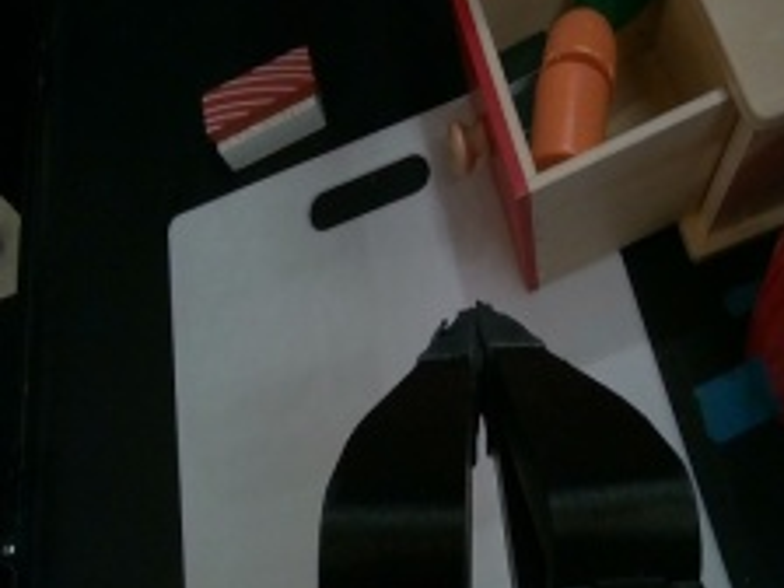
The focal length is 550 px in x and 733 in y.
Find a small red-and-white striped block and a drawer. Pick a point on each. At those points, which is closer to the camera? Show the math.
Small red-and-white striped block: at (257, 99), depth ~ 36.1 cm
Drawer: at (617, 194), depth ~ 27.1 cm
Comparison: 27.1 < 36.1
Closer: drawer
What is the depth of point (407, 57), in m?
0.394
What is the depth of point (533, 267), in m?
0.297
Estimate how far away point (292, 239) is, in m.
0.357
